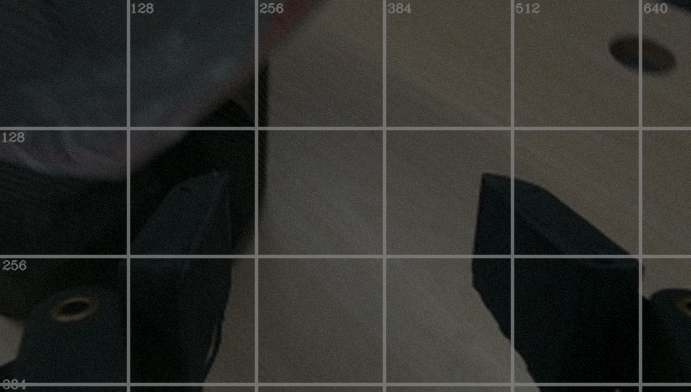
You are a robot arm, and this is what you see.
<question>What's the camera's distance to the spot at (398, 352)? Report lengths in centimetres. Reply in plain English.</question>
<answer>In this image, the depth of the spot at (398, 352) is roughly 27.3 centimeters.</answer>
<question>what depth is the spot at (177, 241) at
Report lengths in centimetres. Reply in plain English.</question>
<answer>The spot at (177, 241) has a depth from the camera of 7.5 centimeters.</answer>
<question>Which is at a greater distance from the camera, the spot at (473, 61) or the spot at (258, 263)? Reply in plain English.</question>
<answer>For the spot at (473, 61) versus the spot at (258, 263), the deeper object is the spot at (473, 61).</answer>
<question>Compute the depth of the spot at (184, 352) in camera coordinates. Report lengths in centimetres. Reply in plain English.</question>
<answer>Judging by eye, the spot at (184, 352) is 7.1 centimeters from the camera.</answer>
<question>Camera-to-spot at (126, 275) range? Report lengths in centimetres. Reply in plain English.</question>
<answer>The z-distance from the camera to the spot at (126, 275) is 6.9 centimeters.</answer>
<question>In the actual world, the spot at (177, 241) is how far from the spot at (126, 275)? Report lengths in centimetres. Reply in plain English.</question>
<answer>The direct distance between the spot at (177, 241) and the spot at (126, 275) works out to 0.9 centimeters.</answer>
